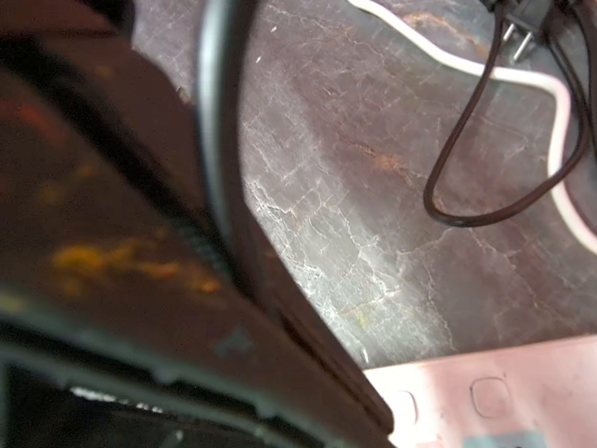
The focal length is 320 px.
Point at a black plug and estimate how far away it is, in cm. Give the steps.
Pixel: (530, 17)
Opposite edges: (509, 12), (550, 29)
Size in pixels = √((550 - 509)² + (29 - 12)²) = 44 px
True size ≈ 2.7 cm
Depth = focal length · true size / size in pixels = 320 · 2.7 / 44 = 19.6 cm
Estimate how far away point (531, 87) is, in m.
0.210
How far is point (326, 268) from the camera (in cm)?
21.2
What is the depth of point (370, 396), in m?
0.062
